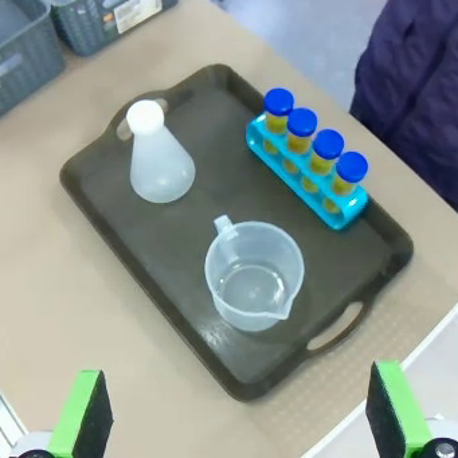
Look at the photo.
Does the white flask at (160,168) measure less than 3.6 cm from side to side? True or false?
false
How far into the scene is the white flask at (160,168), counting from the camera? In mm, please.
approximately 559 mm
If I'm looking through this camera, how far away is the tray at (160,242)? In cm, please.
approximately 59.9 cm
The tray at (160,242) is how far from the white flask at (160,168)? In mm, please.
approximately 95 mm
